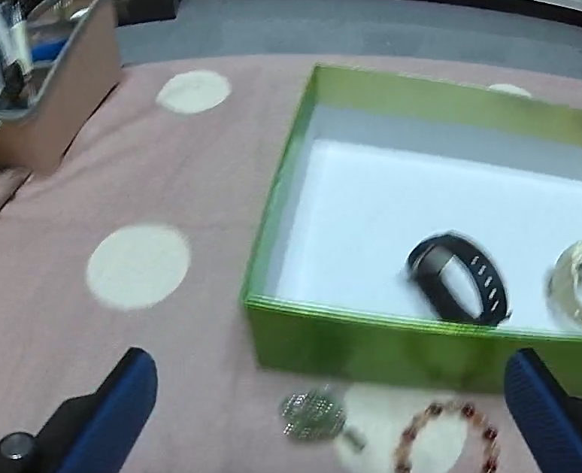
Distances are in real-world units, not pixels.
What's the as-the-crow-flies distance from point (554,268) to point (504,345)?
I'd say 140 mm.
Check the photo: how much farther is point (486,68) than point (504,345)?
Approximately 265 mm.
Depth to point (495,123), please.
I'd estimate 325 mm.
